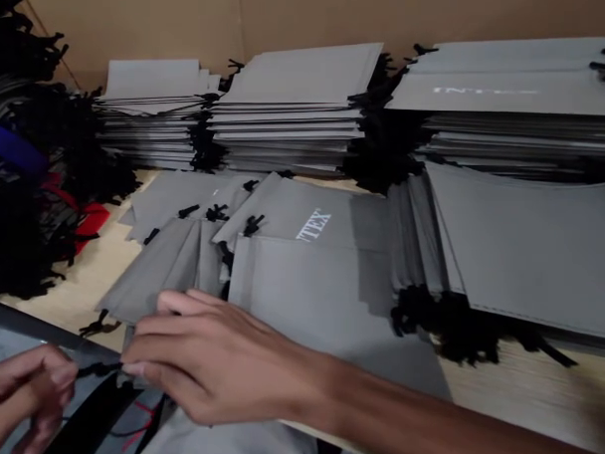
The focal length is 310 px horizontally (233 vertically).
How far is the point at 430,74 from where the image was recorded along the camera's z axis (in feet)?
1.360

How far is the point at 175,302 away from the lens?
264 mm

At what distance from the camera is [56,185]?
302mm

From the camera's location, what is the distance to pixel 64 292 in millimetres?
318

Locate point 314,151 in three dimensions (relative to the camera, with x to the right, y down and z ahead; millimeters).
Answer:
(14, -127, 405)

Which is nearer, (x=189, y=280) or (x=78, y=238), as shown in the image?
(x=189, y=280)

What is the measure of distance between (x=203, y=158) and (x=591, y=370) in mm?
441

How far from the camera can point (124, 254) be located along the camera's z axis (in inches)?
14.03

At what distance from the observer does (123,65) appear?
0.446 metres

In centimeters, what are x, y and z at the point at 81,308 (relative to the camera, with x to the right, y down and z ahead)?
(-23.5, 12.1, 31.1)

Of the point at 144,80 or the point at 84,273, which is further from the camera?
the point at 144,80

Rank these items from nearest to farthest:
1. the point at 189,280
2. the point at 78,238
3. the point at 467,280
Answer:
1. the point at 467,280
2. the point at 189,280
3. the point at 78,238

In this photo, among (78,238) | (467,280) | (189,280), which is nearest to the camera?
(467,280)

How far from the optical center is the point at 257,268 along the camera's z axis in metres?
0.342

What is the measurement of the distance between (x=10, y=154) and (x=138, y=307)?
0.236 m

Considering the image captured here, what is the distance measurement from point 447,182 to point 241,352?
265mm

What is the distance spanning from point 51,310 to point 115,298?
0.296ft

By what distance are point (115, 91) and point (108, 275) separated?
1.383 ft

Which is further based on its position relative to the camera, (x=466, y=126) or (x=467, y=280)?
(x=466, y=126)

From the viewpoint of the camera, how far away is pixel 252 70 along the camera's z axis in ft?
1.420

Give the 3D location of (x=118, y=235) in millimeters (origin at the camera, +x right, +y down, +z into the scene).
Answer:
(-237, 21, 372)

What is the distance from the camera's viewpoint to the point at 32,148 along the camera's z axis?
0.248 meters

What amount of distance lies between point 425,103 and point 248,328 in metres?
0.339
